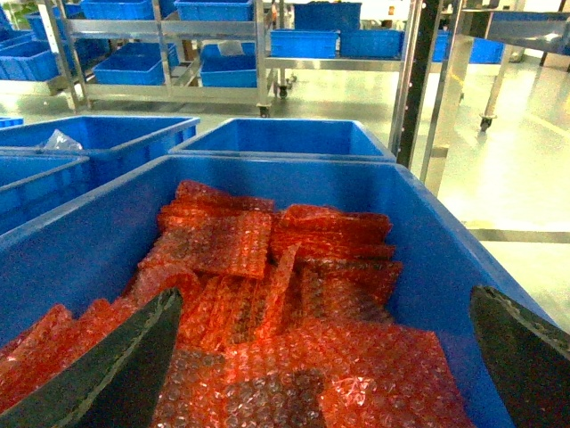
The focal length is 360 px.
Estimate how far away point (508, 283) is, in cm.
20.8
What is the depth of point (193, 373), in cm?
24.3
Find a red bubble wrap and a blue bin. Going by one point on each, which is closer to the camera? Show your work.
Red bubble wrap: at (228, 245), depth ~ 40.2 cm
Blue bin: at (335, 140), depth ~ 95.7 cm
Depths: 40.2 < 95.7
Closer: red bubble wrap
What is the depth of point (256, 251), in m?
0.393
